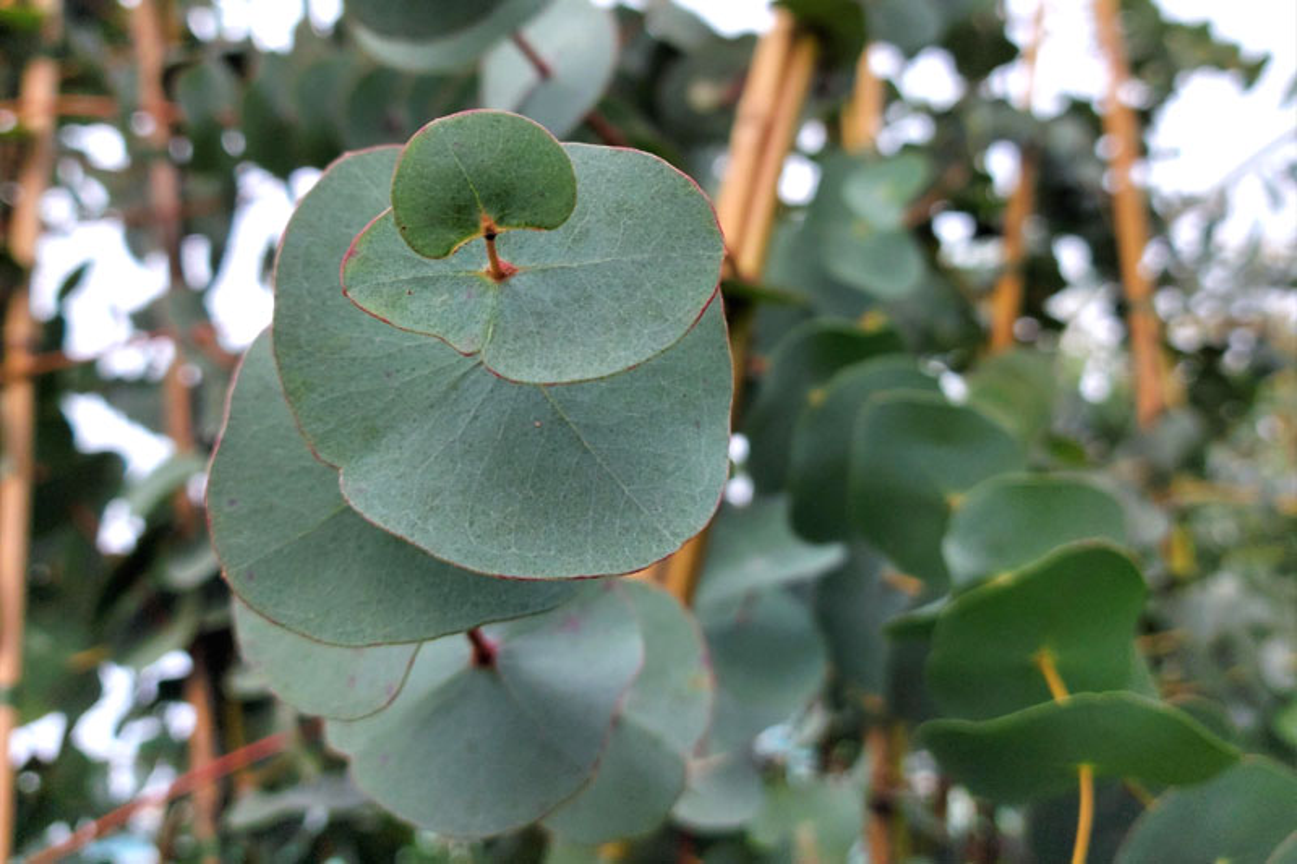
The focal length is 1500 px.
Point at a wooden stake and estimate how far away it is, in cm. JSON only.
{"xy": [751, 209], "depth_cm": 34.4}
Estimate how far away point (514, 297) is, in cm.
19.7
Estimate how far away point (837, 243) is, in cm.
38.1
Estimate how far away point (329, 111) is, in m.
0.374
